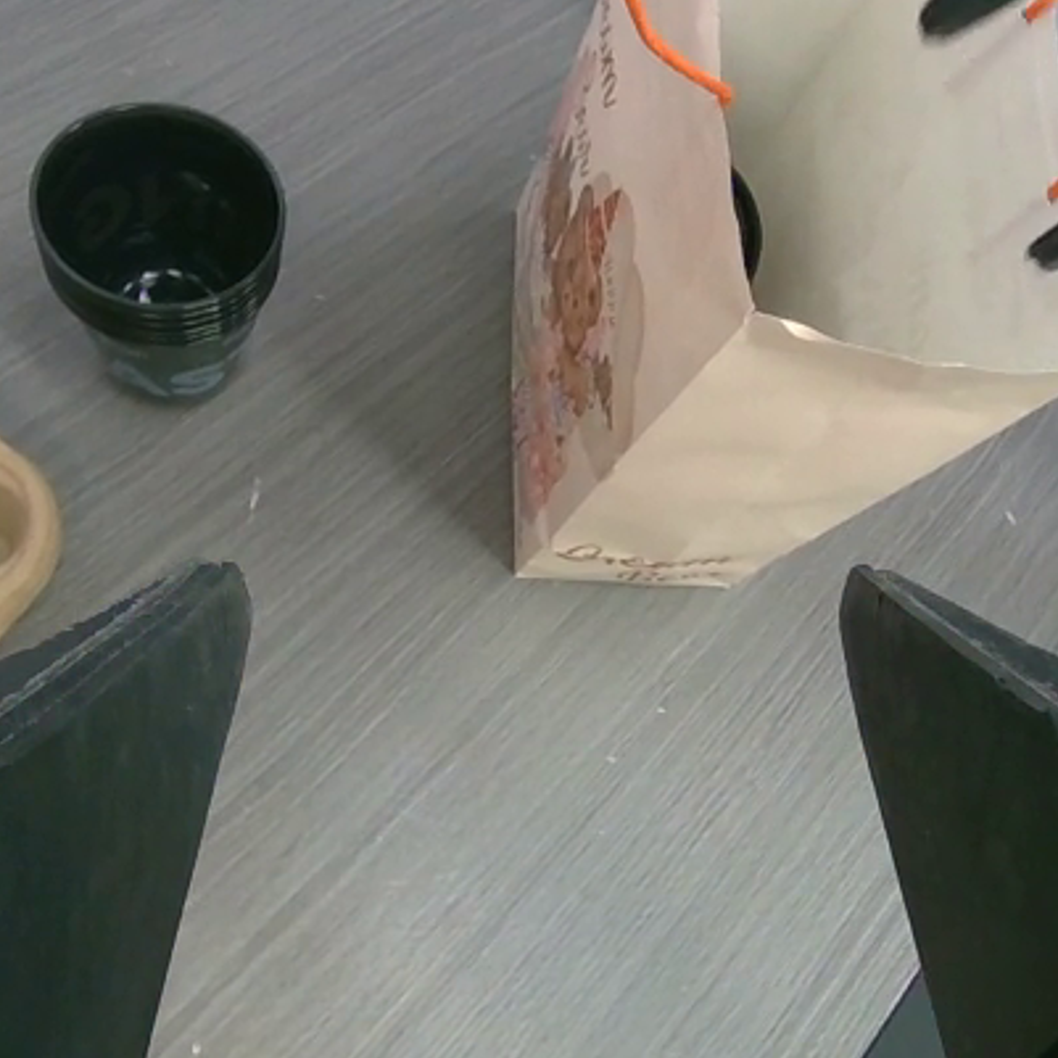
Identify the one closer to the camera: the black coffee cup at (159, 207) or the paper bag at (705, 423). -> the paper bag
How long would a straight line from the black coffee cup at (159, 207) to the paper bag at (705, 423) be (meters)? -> ~0.257 meters
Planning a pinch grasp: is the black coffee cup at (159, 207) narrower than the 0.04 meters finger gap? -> no
